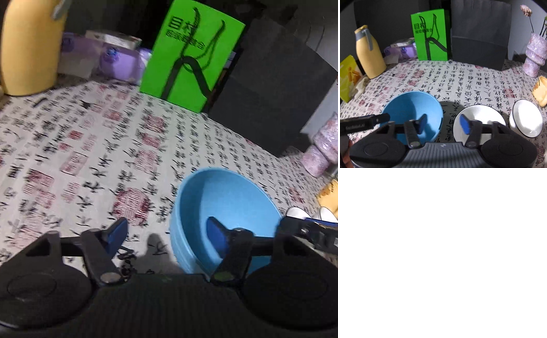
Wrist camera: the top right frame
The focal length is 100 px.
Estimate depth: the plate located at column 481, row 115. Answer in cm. Somewhere near 21.8 centimeters.
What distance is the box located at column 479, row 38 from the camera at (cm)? Approximately 34.9 centimeters.
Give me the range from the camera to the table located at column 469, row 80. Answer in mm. Its depth is about 371 millimeters.
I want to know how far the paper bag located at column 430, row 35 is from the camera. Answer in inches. Close to 16.1 inches.
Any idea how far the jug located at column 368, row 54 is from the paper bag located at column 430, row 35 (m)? I get 0.346 meters.
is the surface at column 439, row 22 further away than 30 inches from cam No
